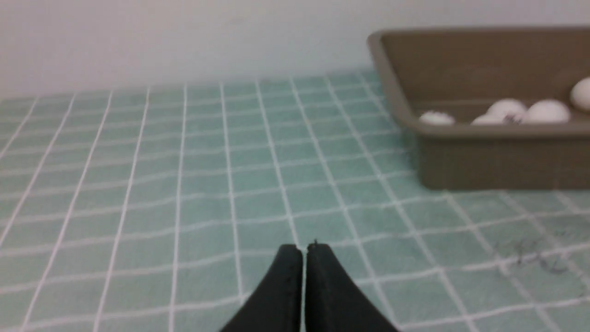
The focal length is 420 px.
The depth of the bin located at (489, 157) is 13in.
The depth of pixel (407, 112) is 13in.
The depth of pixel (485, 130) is 12in.
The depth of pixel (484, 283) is 11in.
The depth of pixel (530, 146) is 12in.
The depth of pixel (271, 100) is 21in.
